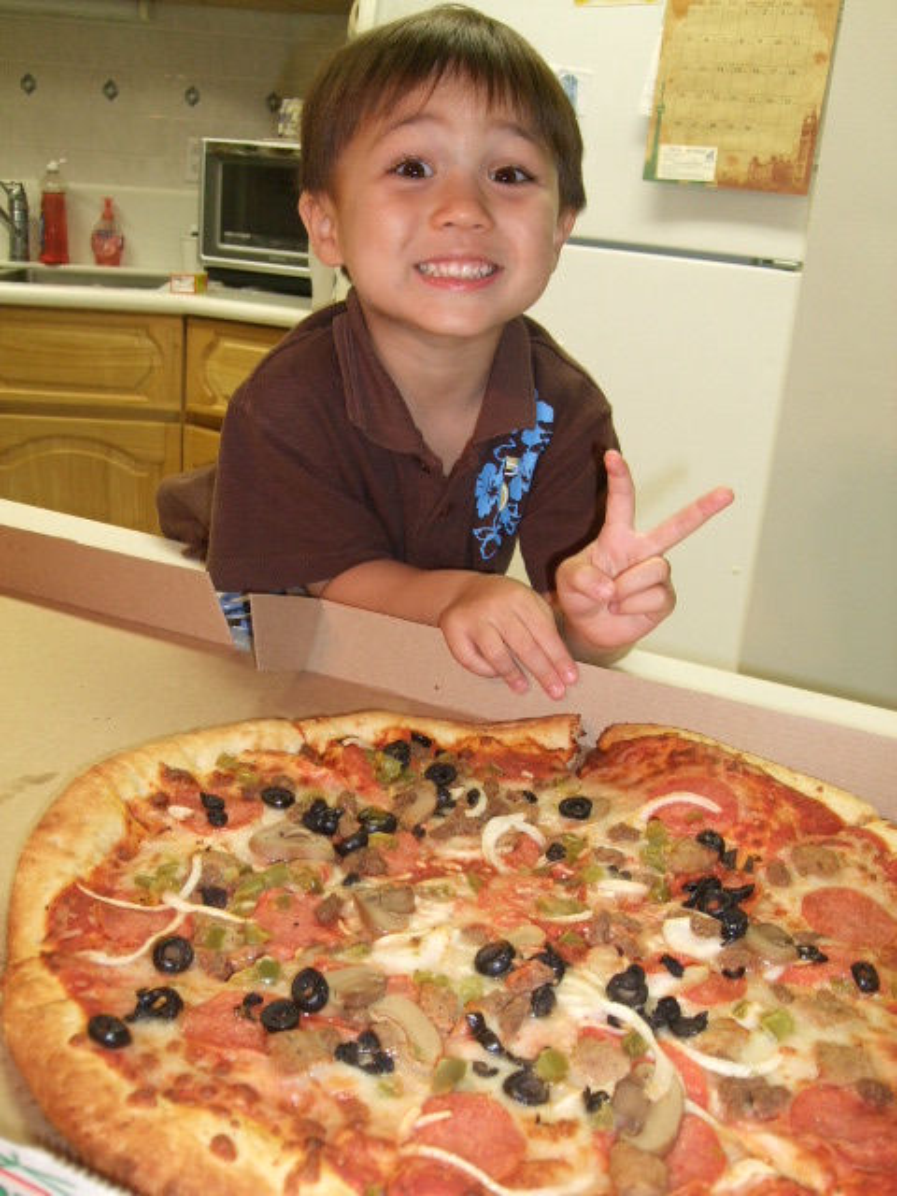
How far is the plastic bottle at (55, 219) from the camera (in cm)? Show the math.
Endpoints: (54, 159), (54, 265)
Physical span ~ 36.8 cm
Span in the image = 265 - 159 = 106 px
Focal length ~ 1210 px
Distance = focal length * physical span / span in the image = 1210 * 36.8 / 106 = 420.1 cm
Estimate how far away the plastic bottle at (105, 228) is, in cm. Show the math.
Endpoints: (107, 198), (107, 267)
Physical span ~ 24.5 cm
Span in the image = 267 - 198 = 69 px
Distance = focal length * physical span / span in the image = 1210 * 24.5 / 69 = 429.6 cm
